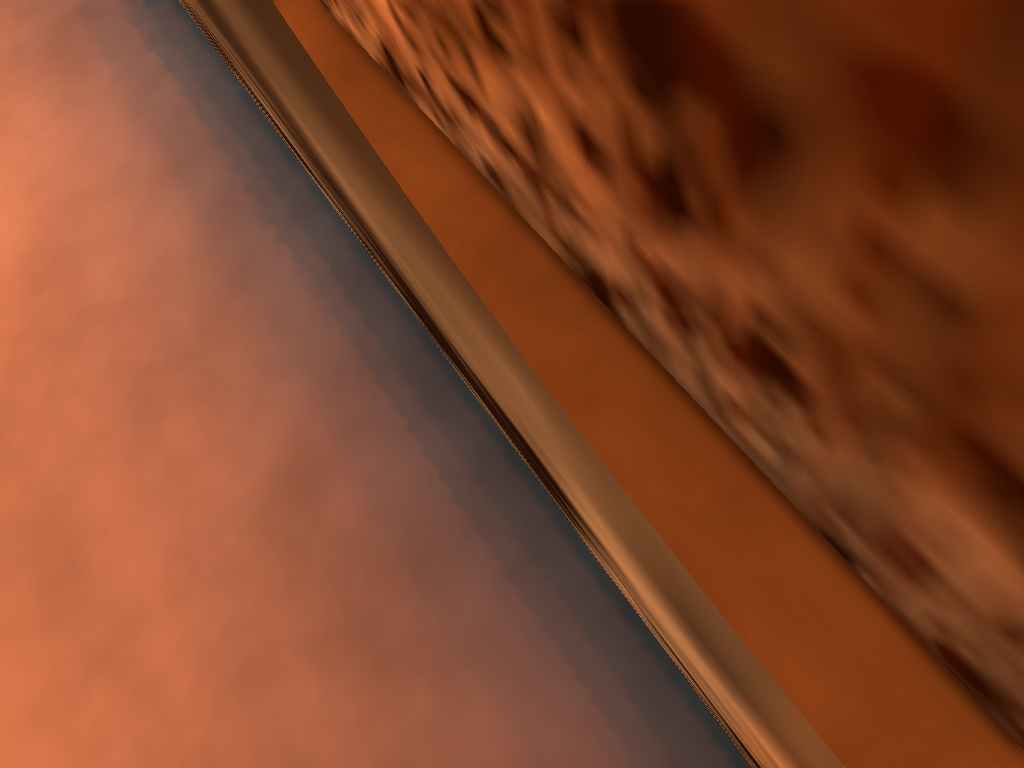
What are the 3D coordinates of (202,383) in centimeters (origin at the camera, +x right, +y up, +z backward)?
(-17.3, 0.0, -42.5)

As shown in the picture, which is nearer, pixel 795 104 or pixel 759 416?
pixel 795 104

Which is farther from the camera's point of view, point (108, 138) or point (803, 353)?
point (108, 138)

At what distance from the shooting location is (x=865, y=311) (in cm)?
16.9

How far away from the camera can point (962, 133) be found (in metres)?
0.113

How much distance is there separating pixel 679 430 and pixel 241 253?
28.3cm

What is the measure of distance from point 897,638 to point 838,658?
2.3cm

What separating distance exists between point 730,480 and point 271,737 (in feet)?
0.756

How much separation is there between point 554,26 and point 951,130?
0.431ft

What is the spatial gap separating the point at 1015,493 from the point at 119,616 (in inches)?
15.04

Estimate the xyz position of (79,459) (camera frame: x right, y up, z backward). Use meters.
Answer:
(-0.242, -0.042, -0.424)

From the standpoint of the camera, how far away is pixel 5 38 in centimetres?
62.6

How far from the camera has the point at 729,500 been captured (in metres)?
0.327

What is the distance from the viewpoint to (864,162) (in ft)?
0.447

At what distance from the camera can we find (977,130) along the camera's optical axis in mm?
110

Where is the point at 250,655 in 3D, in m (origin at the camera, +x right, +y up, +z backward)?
(-0.121, -0.126, -0.352)

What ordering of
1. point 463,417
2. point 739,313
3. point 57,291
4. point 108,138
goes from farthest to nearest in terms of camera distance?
point 108,138
point 57,291
point 463,417
point 739,313

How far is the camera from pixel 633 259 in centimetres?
29.2

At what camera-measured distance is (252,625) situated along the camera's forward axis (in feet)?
1.173

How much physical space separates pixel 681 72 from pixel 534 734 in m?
0.254

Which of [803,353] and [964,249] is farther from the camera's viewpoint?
[803,353]

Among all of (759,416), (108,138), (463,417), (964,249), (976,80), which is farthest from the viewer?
(108,138)

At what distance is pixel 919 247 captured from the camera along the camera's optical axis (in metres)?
0.138
